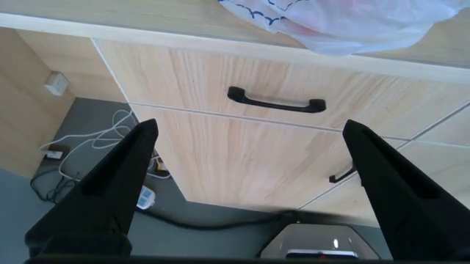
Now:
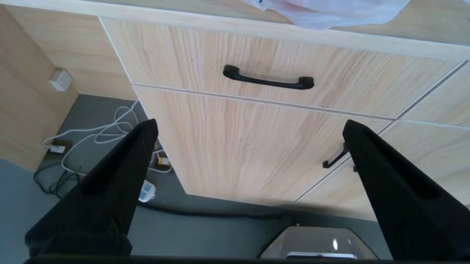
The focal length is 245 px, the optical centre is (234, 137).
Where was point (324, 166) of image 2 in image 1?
[331, 180]
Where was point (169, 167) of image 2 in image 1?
[168, 174]
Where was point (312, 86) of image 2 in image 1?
[323, 109]
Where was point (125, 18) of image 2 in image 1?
[120, 40]
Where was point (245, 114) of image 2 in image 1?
[250, 133]
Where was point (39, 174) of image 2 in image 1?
[35, 180]
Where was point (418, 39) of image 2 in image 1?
[445, 64]
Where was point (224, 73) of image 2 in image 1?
[228, 95]
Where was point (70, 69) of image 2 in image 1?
[66, 73]
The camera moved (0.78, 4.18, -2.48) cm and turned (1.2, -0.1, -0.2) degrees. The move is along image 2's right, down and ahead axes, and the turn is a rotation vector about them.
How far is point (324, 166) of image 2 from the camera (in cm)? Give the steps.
In image 1: (331, 180)
Lens distortion: small
Without the rotation = (331, 180) rotated by (-1.2, 0.1, 0.2) degrees = (332, 186)
Parallax in y = 186 − 166 = 20 px
Pixels from centre = 186 − 137 = 49 px
Depth = (focal length × move down − pixels from centre × move ahead) / parallax = (245 × 4.18 − 49 × (-2.48)) / 20 = (1024.1 − (-121.52)) / 20 = 1145.62 / 20 = 57.3 cm
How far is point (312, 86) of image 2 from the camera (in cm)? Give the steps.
In image 1: (323, 109)
Lens distortion: small
Without the rotation = (323, 109) rotated by (-1.2, 0.1, 0.2) degrees = (323, 114)
Parallax in y = 114 − 86 = 28 px
Pixels from centre = 114 − 137 = -23 px
Depth = (focal length × move down − pixels from centre × move ahead) / parallax = (245 × 4.18 − (-23) × (-2.48)) / 28 = (1024.1 − 57.04) / 28 = 967.06 / 28 = 34.5 cm
